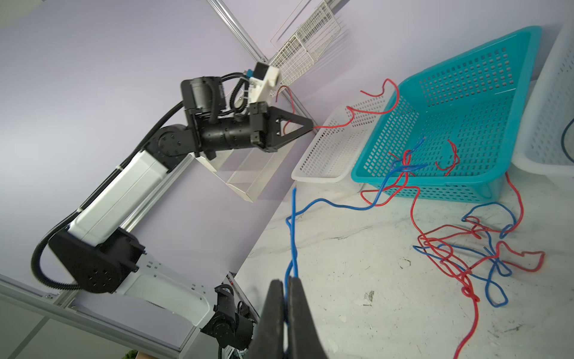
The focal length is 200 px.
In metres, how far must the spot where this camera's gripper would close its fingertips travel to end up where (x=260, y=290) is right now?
0.597

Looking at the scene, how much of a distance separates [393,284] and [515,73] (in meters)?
0.475

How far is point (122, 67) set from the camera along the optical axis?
0.648 metres

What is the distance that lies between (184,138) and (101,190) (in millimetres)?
171

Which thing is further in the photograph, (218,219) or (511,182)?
(218,219)

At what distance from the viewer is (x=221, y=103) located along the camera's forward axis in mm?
357

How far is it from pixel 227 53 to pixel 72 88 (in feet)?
1.661

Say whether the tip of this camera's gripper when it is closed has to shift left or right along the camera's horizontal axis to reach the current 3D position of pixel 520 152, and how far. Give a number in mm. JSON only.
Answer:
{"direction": "right", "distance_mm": 311}

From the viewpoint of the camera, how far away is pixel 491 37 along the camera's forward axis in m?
0.431

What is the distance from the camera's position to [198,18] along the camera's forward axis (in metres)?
0.762

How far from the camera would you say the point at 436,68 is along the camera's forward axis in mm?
504

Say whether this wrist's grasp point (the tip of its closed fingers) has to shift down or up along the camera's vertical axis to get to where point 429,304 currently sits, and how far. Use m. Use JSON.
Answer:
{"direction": "down", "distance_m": 0.142}

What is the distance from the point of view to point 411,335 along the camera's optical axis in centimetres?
30.9

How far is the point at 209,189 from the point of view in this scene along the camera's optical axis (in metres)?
0.771

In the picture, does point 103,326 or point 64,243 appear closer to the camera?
point 64,243

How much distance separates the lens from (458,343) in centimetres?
27.1

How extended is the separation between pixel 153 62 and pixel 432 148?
2.902 ft

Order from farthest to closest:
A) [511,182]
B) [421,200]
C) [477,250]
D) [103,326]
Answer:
[103,326]
[421,200]
[511,182]
[477,250]

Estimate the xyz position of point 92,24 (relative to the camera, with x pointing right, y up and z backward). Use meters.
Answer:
(-0.582, 0.425, -0.614)

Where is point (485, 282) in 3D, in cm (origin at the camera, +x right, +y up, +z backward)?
(29.0, -14.6, -28.9)

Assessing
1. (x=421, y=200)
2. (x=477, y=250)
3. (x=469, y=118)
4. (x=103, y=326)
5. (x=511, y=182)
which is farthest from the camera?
(x=103, y=326)

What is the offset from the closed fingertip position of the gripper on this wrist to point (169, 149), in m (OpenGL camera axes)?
(-0.191, 0.089, -0.244)

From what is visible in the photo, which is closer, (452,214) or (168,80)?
(452,214)

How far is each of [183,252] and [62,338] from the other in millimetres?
533

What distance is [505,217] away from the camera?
0.319 m

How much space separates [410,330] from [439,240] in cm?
15.0

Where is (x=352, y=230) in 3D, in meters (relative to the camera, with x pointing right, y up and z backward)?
(0.175, -0.135, -0.510)
